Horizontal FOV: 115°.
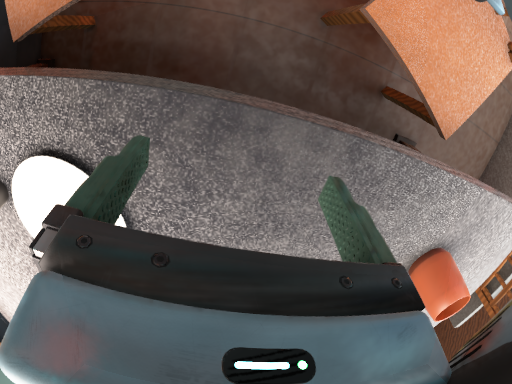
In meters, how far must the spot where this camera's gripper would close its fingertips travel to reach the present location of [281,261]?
0.092

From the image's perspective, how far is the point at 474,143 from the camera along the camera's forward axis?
1167 millimetres

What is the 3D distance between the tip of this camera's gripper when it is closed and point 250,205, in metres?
0.229

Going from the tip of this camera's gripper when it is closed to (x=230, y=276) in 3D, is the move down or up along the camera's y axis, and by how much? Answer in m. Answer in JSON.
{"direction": "down", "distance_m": 0.034}

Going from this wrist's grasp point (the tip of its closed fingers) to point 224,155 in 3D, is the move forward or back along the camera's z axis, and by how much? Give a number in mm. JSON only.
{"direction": "forward", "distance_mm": 178}

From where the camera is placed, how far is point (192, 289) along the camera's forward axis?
0.053 m

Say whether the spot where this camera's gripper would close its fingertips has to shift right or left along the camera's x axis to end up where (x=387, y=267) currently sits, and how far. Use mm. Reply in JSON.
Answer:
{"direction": "right", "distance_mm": 54}

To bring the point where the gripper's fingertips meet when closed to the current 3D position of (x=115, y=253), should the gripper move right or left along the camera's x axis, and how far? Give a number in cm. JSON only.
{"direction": "left", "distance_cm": 2.4}

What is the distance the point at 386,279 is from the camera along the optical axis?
0.071m

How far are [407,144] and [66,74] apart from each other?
1320mm

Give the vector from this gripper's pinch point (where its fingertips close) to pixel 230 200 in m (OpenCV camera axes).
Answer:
(-0.028, 0.026, 0.219)

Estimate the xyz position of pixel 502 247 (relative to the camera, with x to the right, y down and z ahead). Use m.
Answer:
(0.809, 0.182, 0.541)

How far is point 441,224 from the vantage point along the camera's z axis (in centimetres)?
43.7

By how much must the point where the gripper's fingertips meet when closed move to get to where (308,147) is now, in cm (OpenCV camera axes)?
(7.9, -4.6, 17.7)

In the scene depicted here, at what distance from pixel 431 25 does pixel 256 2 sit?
2.088 ft

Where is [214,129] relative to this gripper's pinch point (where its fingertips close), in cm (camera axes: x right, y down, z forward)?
(-4.2, -6.5, 15.7)

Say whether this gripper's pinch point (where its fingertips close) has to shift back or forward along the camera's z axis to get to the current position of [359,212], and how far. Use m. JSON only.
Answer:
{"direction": "back", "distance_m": 0.026}

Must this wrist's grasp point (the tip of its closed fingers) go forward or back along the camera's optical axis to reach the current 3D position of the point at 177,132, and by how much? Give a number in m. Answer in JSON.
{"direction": "forward", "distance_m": 0.155}

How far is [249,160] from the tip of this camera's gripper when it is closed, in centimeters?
18.6
